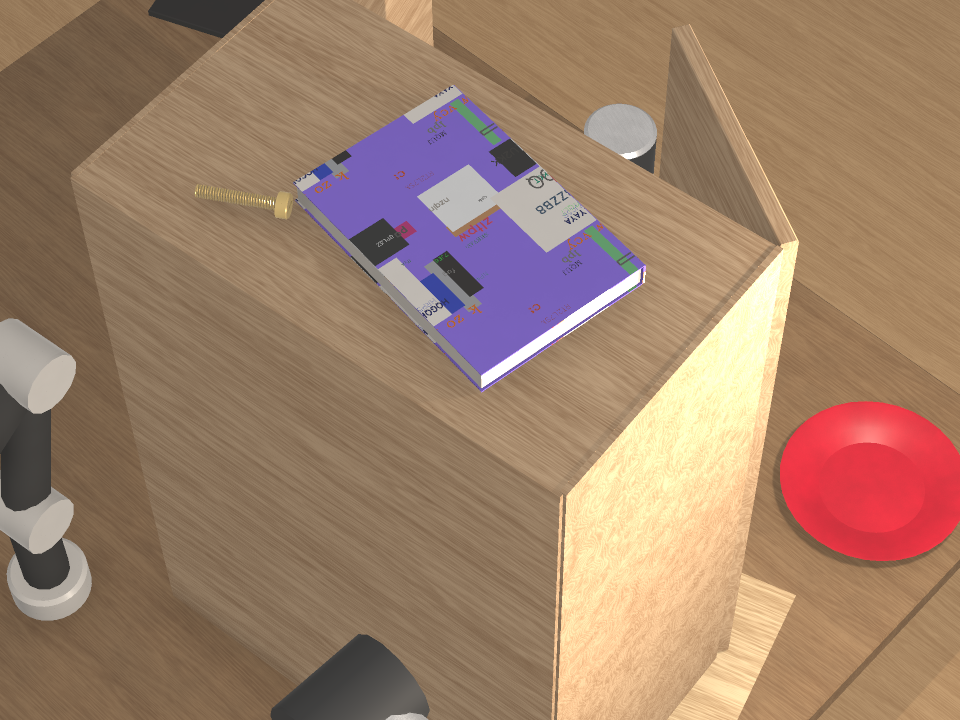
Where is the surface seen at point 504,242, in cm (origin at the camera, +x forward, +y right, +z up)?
(157.2, 1.7, 8.1)

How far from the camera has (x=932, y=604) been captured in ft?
9.309

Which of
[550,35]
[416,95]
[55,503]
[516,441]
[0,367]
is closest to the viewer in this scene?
[516,441]

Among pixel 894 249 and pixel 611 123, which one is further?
pixel 894 249

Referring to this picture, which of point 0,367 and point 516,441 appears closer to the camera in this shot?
point 516,441

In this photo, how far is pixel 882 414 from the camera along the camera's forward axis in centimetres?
223.3

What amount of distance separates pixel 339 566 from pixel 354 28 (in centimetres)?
42.5

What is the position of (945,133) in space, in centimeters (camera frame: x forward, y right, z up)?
(326.9, 66.5, 32.3)

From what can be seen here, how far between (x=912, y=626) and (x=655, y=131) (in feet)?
2.725

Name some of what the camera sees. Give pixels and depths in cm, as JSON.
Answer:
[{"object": "bolt", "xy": [249, 199], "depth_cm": 160.7}]

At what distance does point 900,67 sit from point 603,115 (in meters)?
1.137

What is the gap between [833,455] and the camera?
222.0cm

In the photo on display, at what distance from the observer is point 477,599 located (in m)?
1.682

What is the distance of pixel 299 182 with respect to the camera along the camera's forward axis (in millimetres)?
1604

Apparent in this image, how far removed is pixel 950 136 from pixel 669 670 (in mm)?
1507

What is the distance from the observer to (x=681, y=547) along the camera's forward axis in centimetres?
178.9

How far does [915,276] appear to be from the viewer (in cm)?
312.5

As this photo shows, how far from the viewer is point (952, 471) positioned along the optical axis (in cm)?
219.5
